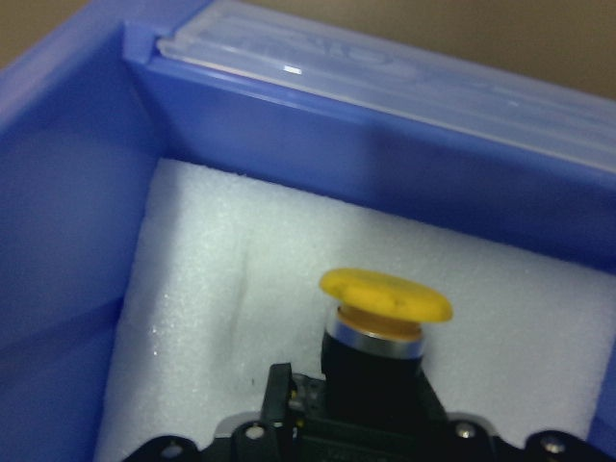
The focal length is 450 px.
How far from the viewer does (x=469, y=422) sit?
0.113 m

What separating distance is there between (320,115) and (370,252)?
0.058 meters

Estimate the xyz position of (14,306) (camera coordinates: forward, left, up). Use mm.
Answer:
(102, 68, -17)

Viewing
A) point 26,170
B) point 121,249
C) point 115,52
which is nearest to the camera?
point 26,170

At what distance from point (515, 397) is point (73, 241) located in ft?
0.502

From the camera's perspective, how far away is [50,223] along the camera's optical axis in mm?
108

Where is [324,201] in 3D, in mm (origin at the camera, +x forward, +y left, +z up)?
(159, -5, 11)

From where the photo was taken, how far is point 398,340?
128 mm

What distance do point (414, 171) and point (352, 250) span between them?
3.8 cm

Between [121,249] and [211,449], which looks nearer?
[211,449]

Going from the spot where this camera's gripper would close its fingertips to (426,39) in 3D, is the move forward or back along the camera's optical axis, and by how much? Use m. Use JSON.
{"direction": "forward", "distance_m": 0.022}

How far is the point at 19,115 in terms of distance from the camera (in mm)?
90

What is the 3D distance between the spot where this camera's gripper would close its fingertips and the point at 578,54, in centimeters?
16.6

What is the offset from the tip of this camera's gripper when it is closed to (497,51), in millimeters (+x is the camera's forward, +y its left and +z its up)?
(23, -64, 132)

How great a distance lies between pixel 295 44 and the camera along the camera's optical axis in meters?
0.142

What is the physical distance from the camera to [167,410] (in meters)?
0.159

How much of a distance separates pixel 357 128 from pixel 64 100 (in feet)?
0.237

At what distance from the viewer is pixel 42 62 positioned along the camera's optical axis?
98 millimetres

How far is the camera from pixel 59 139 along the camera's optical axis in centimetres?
10.3

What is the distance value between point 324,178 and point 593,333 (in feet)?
0.360

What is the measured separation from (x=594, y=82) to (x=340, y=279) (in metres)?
0.143

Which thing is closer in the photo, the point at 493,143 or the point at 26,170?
the point at 26,170

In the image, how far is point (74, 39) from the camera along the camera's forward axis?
0.349 feet

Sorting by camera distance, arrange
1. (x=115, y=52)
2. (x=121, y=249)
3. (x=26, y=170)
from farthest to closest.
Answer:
(x=121, y=249), (x=115, y=52), (x=26, y=170)

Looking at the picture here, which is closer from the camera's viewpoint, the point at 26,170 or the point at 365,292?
the point at 26,170

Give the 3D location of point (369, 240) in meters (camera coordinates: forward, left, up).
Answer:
(0.159, -0.021, -0.003)

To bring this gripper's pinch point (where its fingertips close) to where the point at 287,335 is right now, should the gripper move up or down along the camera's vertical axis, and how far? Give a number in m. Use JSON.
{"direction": "up", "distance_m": 0.021}
